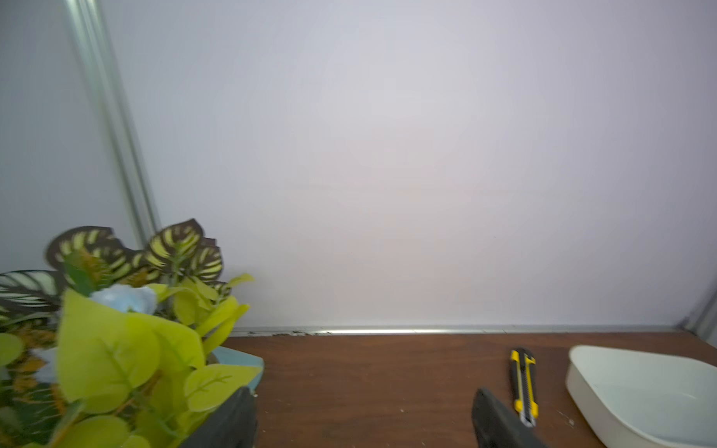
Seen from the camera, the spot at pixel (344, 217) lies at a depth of 50 centimetres.
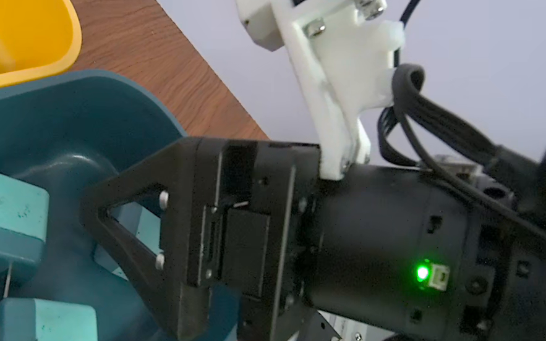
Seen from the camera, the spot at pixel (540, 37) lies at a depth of 47 centimetres.
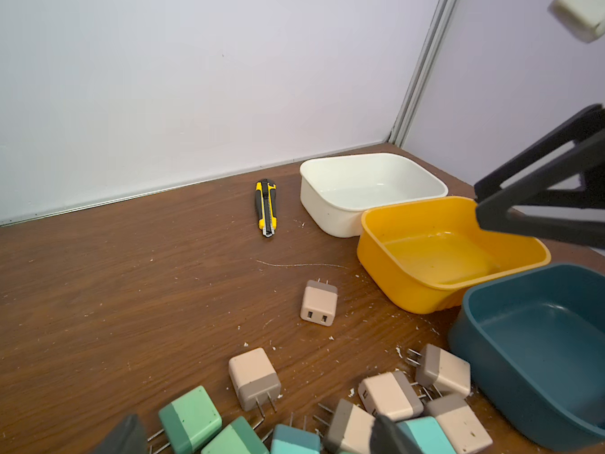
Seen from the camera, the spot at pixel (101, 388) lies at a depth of 26 centimetres.
